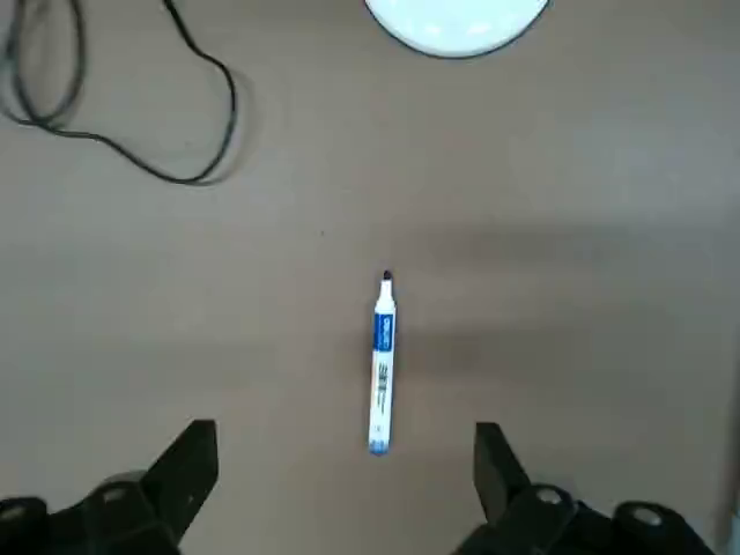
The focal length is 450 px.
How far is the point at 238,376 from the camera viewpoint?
1.112 feet

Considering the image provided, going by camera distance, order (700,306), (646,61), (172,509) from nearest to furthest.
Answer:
1. (172,509)
2. (646,61)
3. (700,306)

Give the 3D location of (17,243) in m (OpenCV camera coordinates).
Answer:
(-0.262, -0.030, 0.329)

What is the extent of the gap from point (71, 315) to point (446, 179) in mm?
297

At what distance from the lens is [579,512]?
3.84 inches

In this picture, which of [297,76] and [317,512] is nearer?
[297,76]

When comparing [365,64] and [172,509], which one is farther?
[365,64]

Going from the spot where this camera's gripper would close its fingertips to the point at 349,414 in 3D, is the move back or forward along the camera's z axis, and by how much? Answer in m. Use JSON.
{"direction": "forward", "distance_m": 0.185}

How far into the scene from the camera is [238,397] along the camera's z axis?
34.1cm

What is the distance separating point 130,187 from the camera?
1.057ft

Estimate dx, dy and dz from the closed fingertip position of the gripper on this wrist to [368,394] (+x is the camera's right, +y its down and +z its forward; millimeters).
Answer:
(5, 33, 183)

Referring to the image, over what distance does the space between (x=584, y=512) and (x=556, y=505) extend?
0.013 m

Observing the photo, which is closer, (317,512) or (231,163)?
(231,163)

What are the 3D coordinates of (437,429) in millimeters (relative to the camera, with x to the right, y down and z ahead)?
(50, 111, 342)

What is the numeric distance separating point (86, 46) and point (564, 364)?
1.352 ft

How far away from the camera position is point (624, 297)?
1.072ft

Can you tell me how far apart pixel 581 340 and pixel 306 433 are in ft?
0.714

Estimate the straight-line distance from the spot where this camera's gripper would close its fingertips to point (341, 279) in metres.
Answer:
0.181

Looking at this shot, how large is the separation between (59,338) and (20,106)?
16.9 cm

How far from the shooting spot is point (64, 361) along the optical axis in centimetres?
34.0

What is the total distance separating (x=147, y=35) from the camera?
309 mm

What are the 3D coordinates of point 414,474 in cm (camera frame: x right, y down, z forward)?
(3.3, 14.8, 34.7)

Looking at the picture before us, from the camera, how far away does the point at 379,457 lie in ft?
1.133

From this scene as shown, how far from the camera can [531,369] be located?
0.335 metres

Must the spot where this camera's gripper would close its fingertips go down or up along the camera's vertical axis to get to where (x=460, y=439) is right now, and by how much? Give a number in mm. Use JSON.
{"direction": "down", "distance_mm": 69}

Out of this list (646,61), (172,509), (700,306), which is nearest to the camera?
(172,509)

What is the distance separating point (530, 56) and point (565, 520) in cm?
30.7
